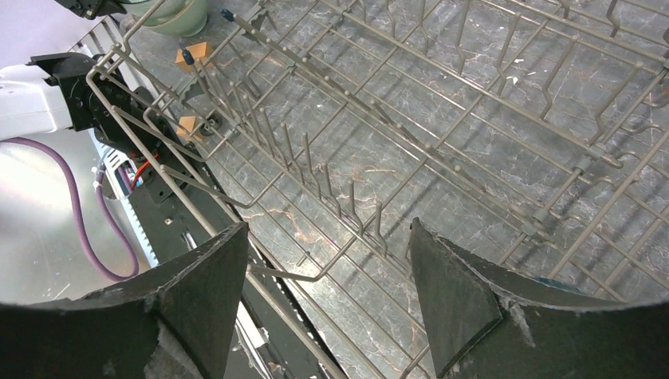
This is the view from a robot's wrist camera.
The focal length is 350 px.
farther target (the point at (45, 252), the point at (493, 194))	The point at (45, 252).
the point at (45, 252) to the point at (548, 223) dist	645 mm.
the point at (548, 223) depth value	320 mm.
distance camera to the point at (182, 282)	84 mm.
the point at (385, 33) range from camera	434 mm.
